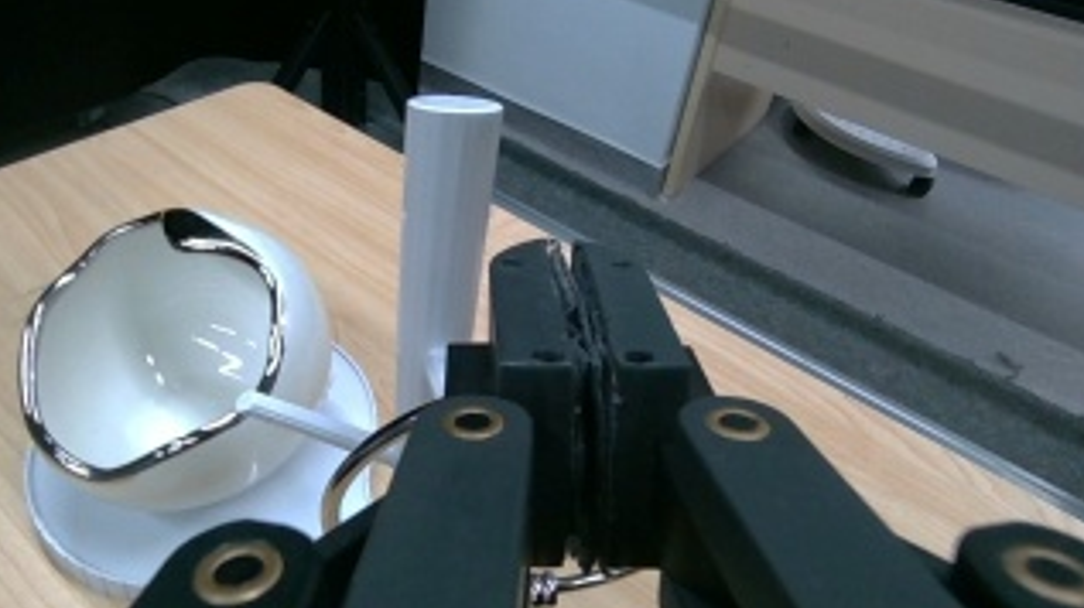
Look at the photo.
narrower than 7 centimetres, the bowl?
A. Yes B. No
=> B. No
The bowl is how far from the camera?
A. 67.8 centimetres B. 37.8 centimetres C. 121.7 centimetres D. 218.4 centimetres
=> B. 37.8 centimetres
